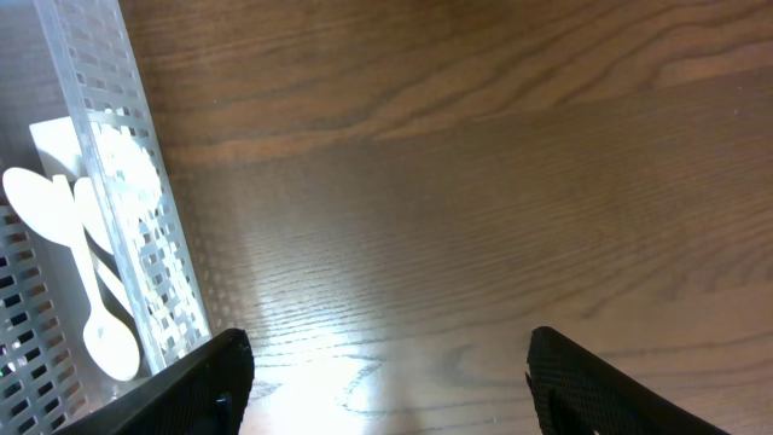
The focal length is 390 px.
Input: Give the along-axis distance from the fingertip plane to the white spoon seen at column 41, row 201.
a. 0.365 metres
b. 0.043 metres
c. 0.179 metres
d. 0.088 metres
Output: c. 0.179 metres
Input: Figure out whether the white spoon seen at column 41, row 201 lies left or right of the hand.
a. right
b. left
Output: b. left
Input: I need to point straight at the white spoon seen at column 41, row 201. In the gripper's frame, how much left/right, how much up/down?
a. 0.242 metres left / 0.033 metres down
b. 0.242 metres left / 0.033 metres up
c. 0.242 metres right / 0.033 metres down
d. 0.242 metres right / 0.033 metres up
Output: a. 0.242 metres left / 0.033 metres down
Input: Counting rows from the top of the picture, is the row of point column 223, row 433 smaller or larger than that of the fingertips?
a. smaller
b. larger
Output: b. larger
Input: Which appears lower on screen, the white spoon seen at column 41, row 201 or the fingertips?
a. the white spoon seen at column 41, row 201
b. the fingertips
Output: b. the fingertips
